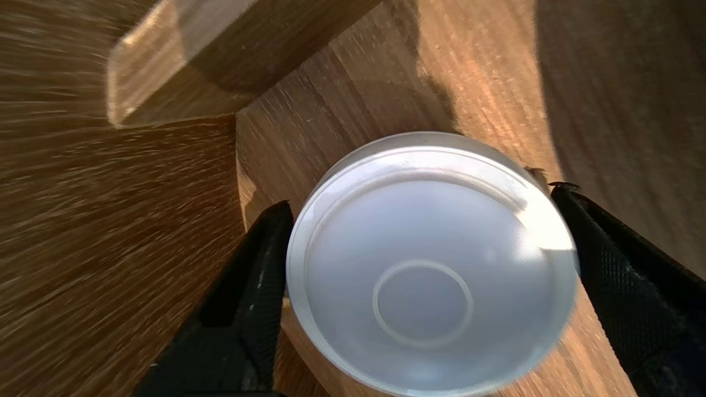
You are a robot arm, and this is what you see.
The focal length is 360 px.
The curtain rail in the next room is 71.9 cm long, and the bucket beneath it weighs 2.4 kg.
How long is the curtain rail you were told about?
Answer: The curtain rail is 71.9 cm long.
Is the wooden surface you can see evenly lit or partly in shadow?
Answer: Partly in shadow
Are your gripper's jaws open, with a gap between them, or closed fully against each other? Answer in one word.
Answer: Open
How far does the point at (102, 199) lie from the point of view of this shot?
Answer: 99 millimeters.
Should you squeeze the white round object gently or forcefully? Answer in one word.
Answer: Gently
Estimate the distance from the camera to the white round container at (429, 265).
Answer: 79 millimeters.
